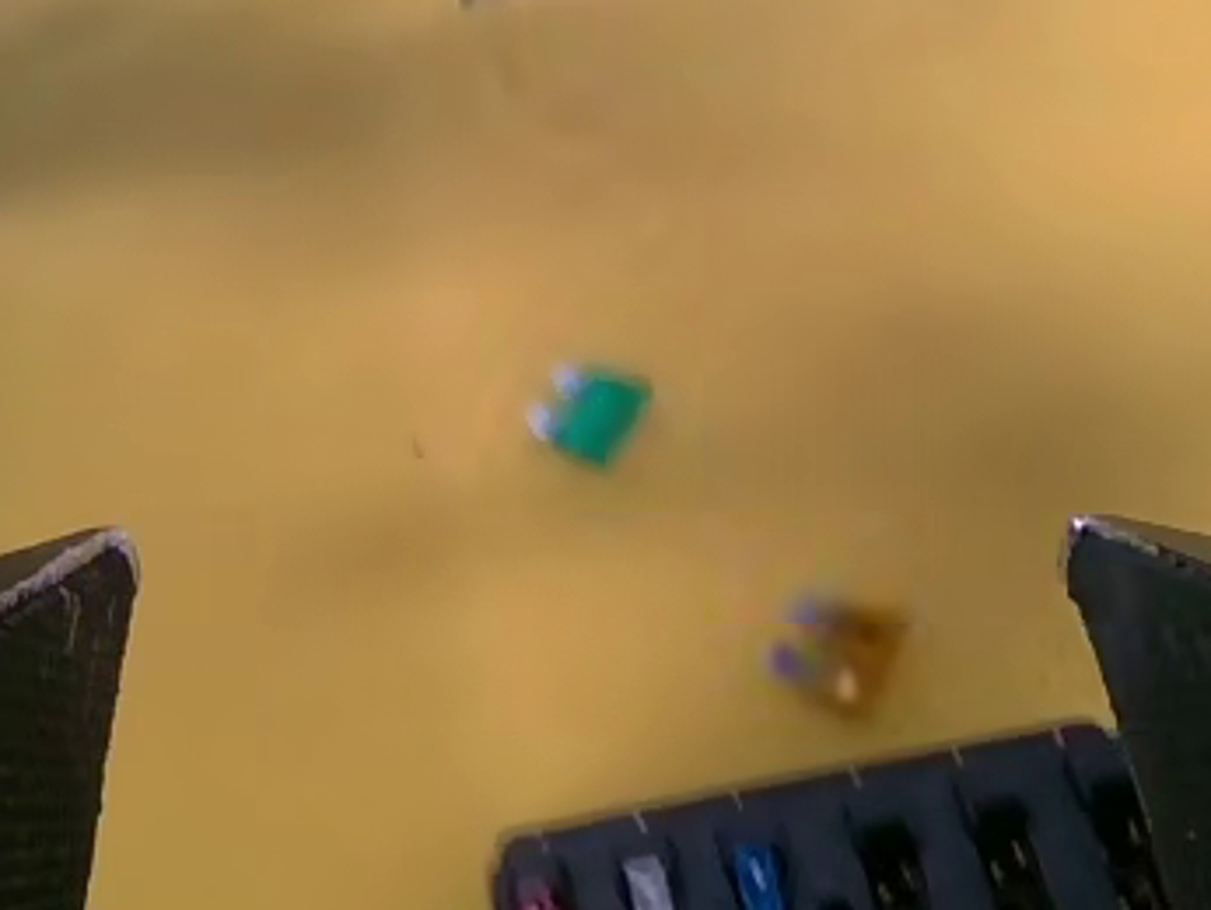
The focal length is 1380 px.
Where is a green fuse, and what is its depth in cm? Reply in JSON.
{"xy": [600, 404], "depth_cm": 25.1}
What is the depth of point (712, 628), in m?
0.223
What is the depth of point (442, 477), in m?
0.250
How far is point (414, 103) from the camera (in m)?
0.302
